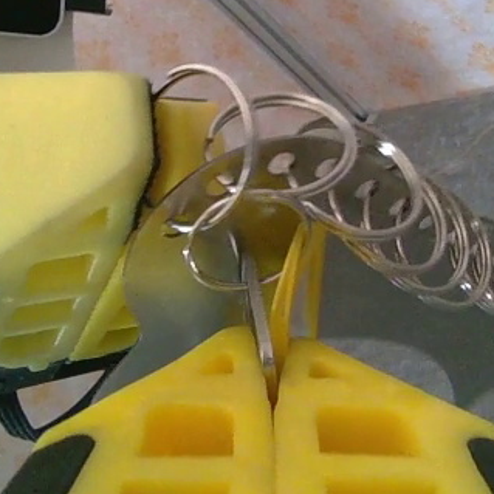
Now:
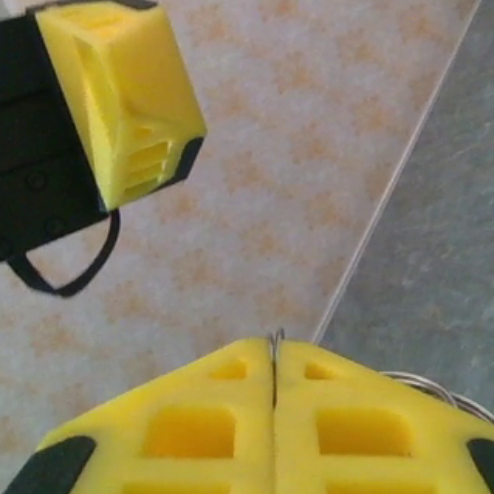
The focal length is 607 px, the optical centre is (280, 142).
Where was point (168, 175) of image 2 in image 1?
moved
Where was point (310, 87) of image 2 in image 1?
hidden
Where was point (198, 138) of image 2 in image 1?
moved
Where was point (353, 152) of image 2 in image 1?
hidden
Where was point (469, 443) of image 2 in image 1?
on the gripper
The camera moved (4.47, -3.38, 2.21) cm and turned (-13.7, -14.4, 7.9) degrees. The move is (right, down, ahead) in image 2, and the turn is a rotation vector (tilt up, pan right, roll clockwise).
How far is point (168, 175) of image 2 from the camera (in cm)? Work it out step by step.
In image 1: it moved, so can't triangulate
Depth ~ 16.3 cm
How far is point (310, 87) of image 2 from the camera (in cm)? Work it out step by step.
In image 1: hidden, so can't triangulate
Depth ~ 79.5 cm
